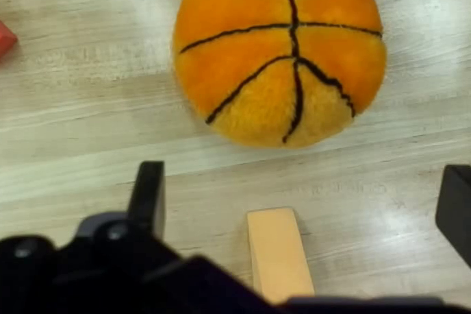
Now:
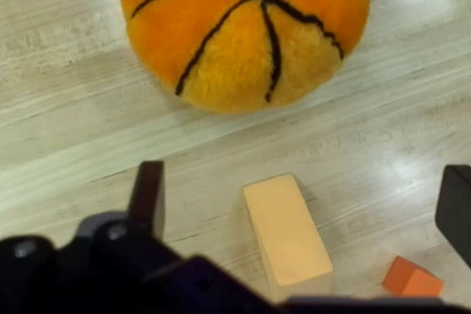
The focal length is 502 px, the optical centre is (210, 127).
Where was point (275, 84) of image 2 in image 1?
[293, 130]
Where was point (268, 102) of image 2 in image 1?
[284, 143]
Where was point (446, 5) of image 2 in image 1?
[451, 82]
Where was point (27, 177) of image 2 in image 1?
[62, 170]
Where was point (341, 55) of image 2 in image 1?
[353, 114]
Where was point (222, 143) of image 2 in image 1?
[235, 170]
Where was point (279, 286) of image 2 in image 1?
hidden
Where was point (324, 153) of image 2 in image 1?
[324, 194]
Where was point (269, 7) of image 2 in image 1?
[300, 67]
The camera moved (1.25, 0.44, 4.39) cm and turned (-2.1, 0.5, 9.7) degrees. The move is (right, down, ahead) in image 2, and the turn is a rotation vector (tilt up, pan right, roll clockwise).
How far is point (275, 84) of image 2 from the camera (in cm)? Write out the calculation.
Match in image 1: (293, 130)
Lens distortion: small
Corrected for the turn = (293, 130) rotated by (2.1, -0.5, -9.7) degrees = (286, 98)
Disparity in y = 98 - 84 = 14 px
Pixels from centre = 98 - 127 = -29 px
Depth = (focal length * move down - pixels from centre * move ahead) / disparity = (502 * 0.44 - (-29) * 4.39) / 14 = (220.88 - (-127.31)) / 14 = 348.19 / 14 = 24.9 cm
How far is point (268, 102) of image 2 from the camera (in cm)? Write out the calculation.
Match in image 1: (284, 143)
Lens distortion: small
Corrected for the turn = (284, 143) rotated by (2.1, -0.5, -9.7) degrees = (280, 112)
Disparity in x = 280 - 268 = 12 px
Pixels from centre = 280 - 210 = 70 px
Depth = (focal length * move right - pixels from centre * move ahead) / disparity = (502 * 1.25 - 70 * 4.39) / 12 = (627.5 - 307.3) / 12 = 320.2 / 12 = 26.7 cm
